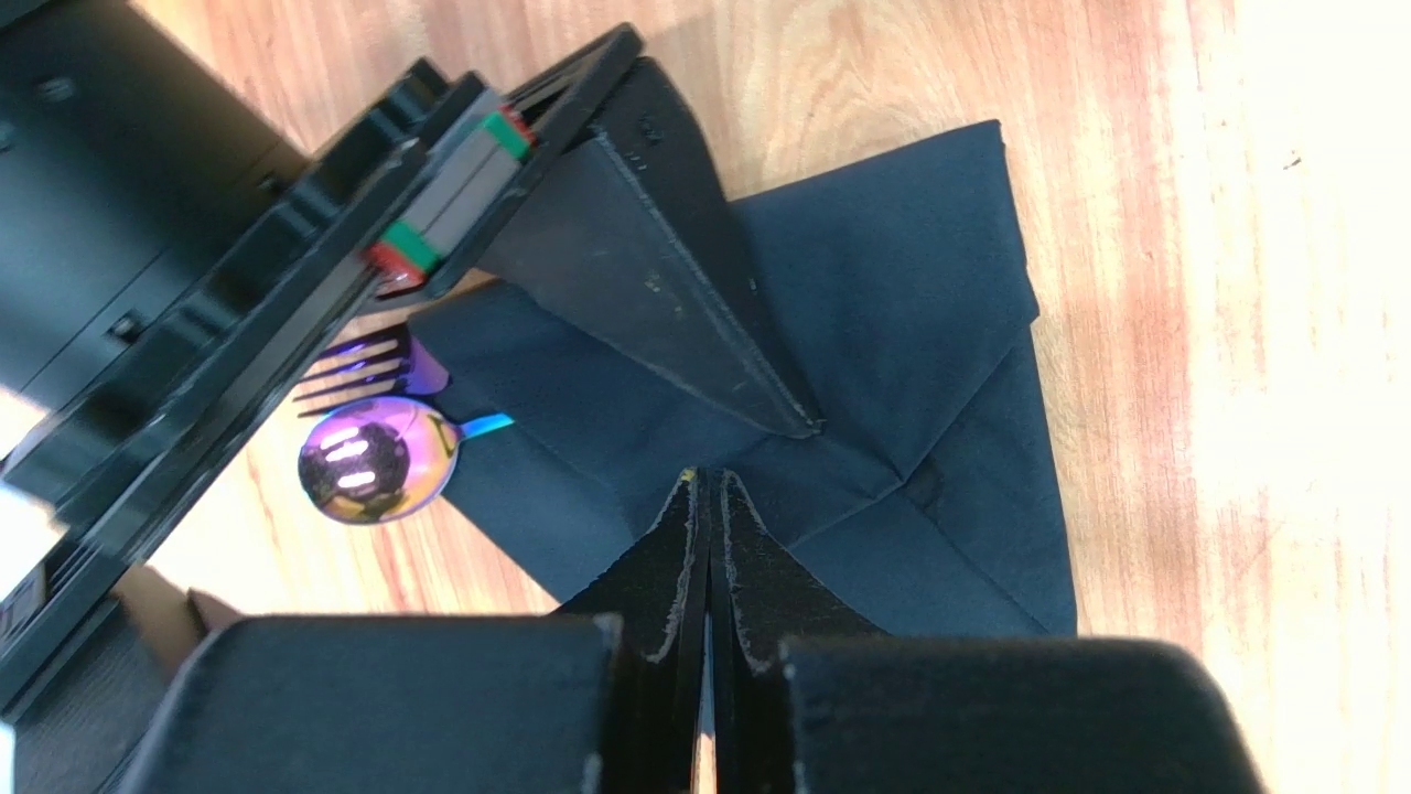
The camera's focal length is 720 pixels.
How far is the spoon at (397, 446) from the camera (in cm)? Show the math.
True span ≈ 3.6 cm
Opposite edges: (355, 402), (440, 491)
Span in the image = √((440 − 355)² + (491 − 402)²) = 123 px
Depth = focal length × true span ÷ span in the image = 720 × 3.6 ÷ 123 = 21.1 cm
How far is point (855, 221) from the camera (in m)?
0.140
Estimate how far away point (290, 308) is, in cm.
8.7
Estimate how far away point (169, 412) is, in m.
0.081
